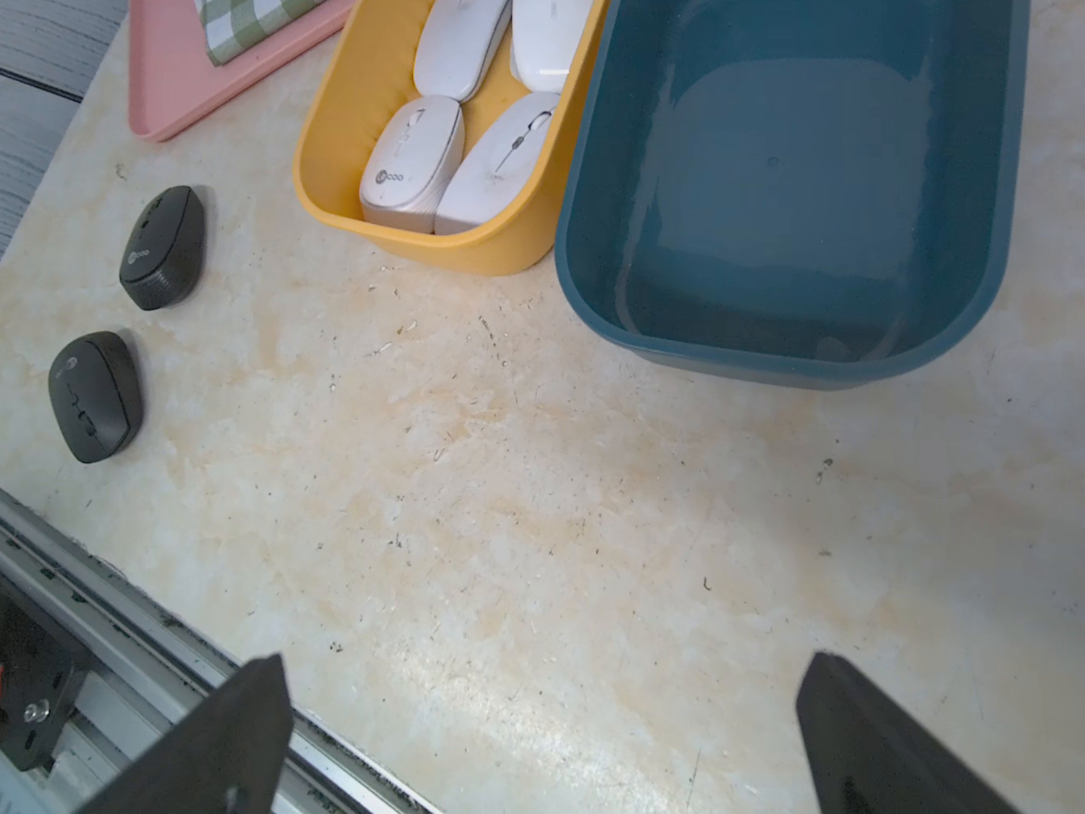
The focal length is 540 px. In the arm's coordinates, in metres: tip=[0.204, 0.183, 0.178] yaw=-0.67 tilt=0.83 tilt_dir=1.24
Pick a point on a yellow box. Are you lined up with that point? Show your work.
Yellow box: at (369, 80)
Going straight down, the gripper lands at: (675, 590)
Error right in the image ~ -0.164 m
Error up in the image ~ 0.270 m
Image right, in the arm's axes = (cos(yaw), sin(yaw)) = (cos(-0.67), sin(-0.67)) = (0.784, -0.621)
Image up, in the arm's axes = (-sin(yaw), cos(yaw)) = (0.621, 0.784)
Move = error right * image right + error up * image up = -0.164 * (0.784, -0.621) + 0.270 * (0.621, 0.784) = (0.039, 0.314) m
Target = tip + move = (0.204, 0.183) + (0.039, 0.314) = (0.243, 0.497) m
Length of the move = sqrt(0.039**2 + 0.314**2) = 0.316 m
Lined up (within 0.02 m)? 0.316 >= 0.02, so no
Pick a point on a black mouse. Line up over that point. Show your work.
Black mouse: at (95, 389)
Going straight down, the gripper lands at: (675, 590)
Error right in the image ~ -0.378 m
Error up in the image ~ 0.107 m
Image right, in the arm's axes = (cos(yaw), sin(yaw)) = (cos(-0.67), sin(-0.67)) = (0.784, -0.621)
Image up, in the arm's axes = (-sin(yaw), cos(yaw)) = (0.621, 0.784)
Move = error right * image right + error up * image up = -0.378 * (0.784, -0.621) + 0.107 * (0.621, 0.784) = (-0.230, 0.319) m
Target = tip + move = (0.204, 0.183) + (-0.230, 0.319) = (-0.026, 0.502) m
Length of the move = sqrt((-0.230)**2 + 0.319**2) = 0.393 m
Lined up already (within 0.02 m)? 0.393 >= 0.02, so no
